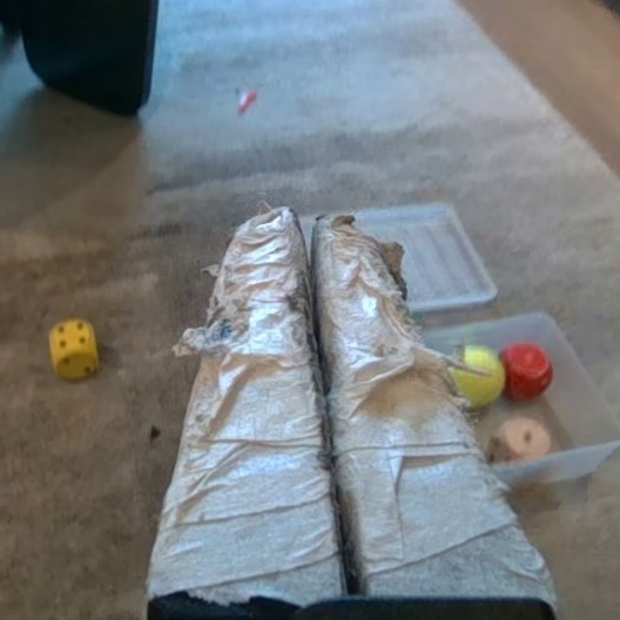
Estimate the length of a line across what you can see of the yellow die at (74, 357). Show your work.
True size ≈ 7.0 cm
Edges: (69, 319), (77, 380)
Size in pixels = sqrt((77 - 69)^2 + (380 - 319)^2) = 62 px
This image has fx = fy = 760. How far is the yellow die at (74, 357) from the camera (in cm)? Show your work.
Depth = focal length * true size / size in pixels = 760 * 7.0 / 62 = 85.8 cm
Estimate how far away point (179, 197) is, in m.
1.110
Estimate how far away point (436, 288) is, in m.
0.995
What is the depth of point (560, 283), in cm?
101.7
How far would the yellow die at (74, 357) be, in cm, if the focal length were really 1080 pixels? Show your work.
Depth = focal length * true size / size in pixels = 1080 * 7.0 / 62 = 121.9 cm
